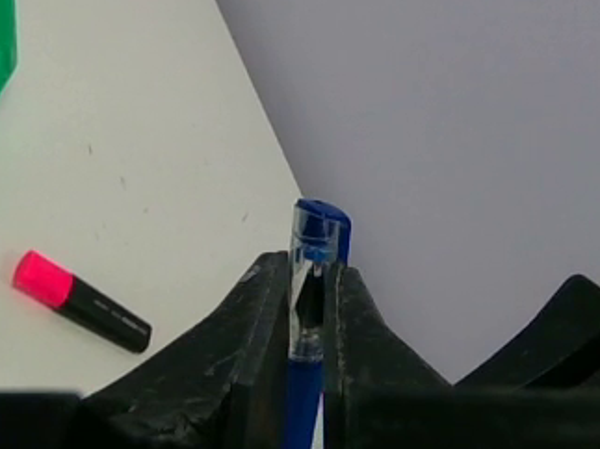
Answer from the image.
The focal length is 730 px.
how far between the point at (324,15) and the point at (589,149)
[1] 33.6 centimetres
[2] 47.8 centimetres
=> [1]
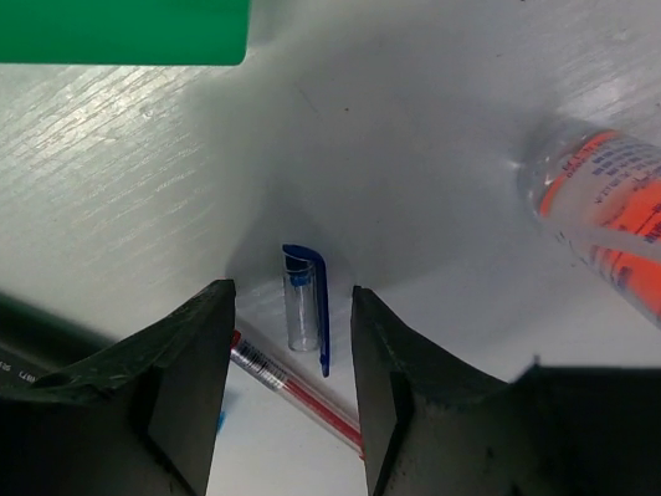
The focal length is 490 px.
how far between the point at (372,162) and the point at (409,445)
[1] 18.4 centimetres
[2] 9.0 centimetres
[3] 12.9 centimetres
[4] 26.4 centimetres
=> [2]
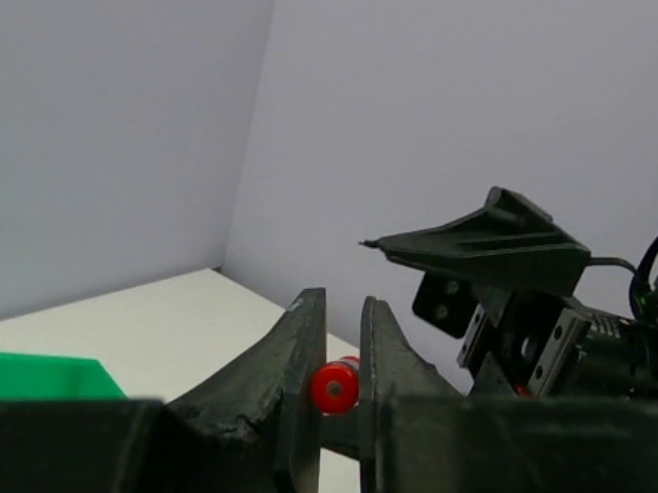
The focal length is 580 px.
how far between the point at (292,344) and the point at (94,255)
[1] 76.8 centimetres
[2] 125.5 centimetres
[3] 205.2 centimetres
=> [1]
